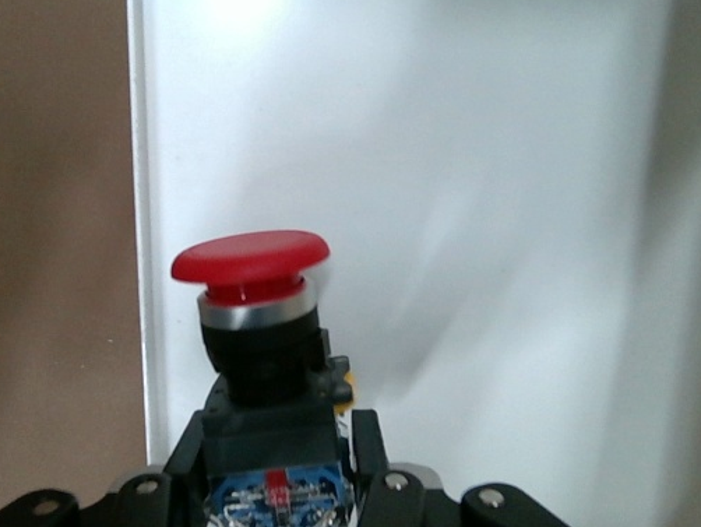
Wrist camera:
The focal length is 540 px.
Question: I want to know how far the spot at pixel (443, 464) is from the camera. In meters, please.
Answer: 0.267 m

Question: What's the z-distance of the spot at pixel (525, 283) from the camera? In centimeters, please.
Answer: 24.7 cm

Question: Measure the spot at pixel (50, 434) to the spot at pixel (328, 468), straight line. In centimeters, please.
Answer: 26.9 cm

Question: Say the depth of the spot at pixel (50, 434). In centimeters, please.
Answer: 32.8 cm

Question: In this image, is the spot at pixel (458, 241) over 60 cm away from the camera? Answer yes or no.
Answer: no

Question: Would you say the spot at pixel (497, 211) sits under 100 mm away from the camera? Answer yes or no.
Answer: no

